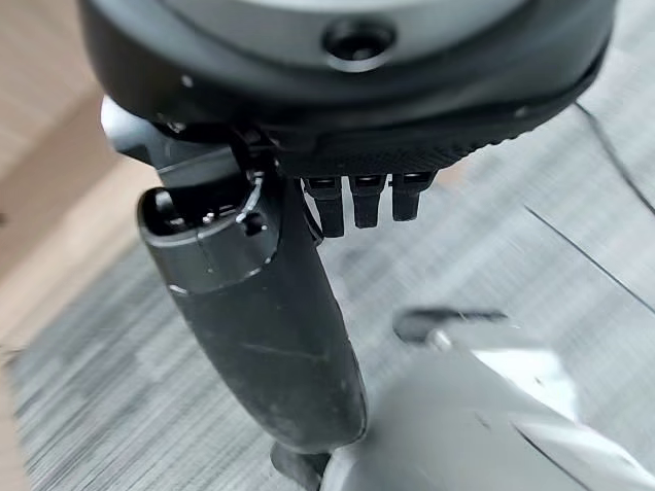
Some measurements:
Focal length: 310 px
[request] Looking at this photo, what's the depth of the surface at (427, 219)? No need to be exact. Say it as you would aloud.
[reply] Twenty-four inches
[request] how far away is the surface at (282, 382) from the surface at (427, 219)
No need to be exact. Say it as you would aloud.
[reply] Twenty-three inches
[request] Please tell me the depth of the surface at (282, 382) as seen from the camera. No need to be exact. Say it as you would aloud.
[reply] Three inches
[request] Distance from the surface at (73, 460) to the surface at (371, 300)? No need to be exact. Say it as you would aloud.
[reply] Twenty-seven inches
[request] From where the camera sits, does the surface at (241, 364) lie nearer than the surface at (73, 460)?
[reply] Yep
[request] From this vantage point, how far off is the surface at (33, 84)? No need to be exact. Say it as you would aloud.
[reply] Twenty-four inches
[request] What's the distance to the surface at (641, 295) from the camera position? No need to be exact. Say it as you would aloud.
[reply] Twenty-one inches
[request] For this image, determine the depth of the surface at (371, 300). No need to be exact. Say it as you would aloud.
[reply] Twenty-three inches
